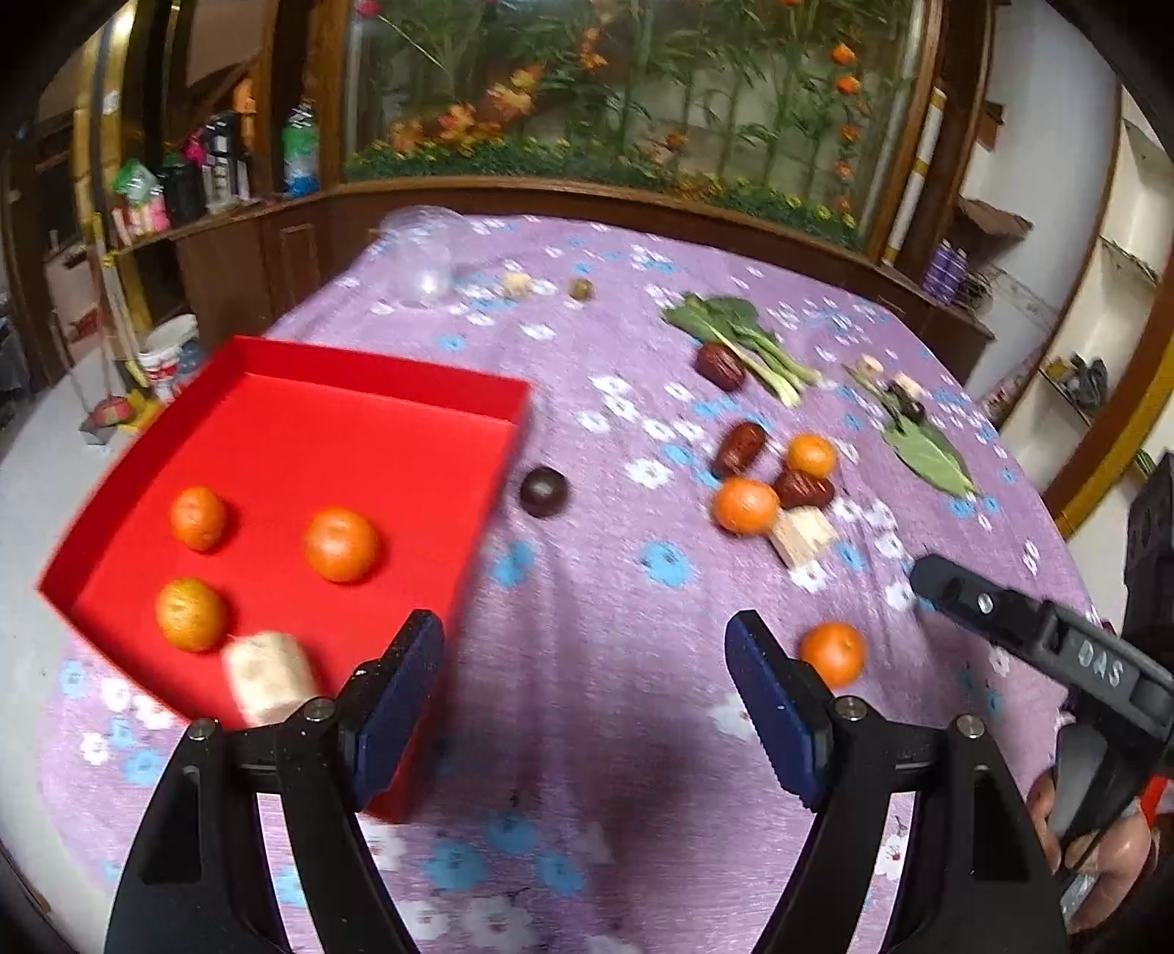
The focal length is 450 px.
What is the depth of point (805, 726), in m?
0.067
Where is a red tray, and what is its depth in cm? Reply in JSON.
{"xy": [291, 432], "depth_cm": 24.3}
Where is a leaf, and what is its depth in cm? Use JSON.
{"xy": [939, 468], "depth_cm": 32.7}
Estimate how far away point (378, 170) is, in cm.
102.3
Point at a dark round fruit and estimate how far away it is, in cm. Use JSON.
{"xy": [544, 492], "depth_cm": 22.9}
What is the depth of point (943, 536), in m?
0.276
